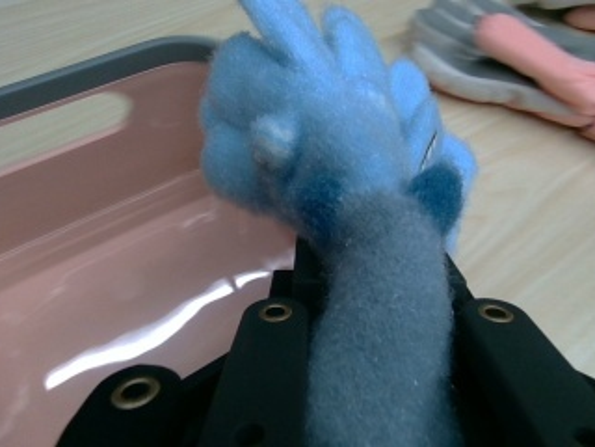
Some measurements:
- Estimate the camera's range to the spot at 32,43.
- That's 313 millimetres.
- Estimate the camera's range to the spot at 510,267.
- That's 236 millimetres.
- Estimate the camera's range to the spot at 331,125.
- That's 88 millimetres.
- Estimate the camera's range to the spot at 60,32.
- That's 320 millimetres.
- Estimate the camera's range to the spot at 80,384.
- That's 200 millimetres.
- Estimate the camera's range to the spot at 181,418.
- That's 62 millimetres.
